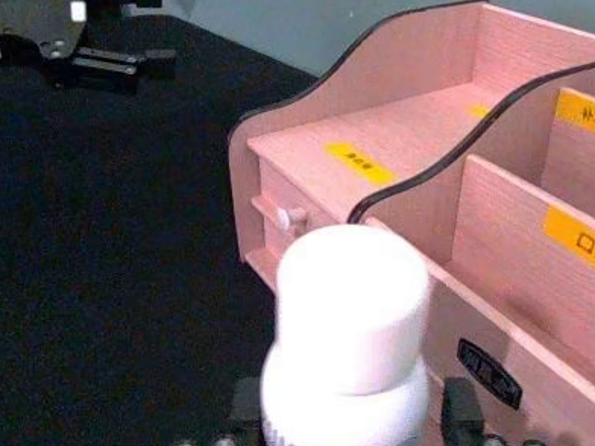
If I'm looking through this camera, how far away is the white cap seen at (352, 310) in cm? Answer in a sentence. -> The camera sees the white cap seen at (352, 310) at a depth of 11.8 centimeters.
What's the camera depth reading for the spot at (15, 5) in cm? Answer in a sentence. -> The estimated depth of the spot at (15, 5) from the camera is 37.1 centimeters.
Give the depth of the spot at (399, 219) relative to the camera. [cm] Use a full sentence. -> The camera's distance to the spot at (399, 219) comes out to 26.7 centimeters.
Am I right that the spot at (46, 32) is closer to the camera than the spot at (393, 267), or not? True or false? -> false
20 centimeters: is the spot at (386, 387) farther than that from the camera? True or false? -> false
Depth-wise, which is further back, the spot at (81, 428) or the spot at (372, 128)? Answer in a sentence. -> Looking at the spot at (81, 428) and the spot at (372, 128), the one further back is the spot at (372, 128).
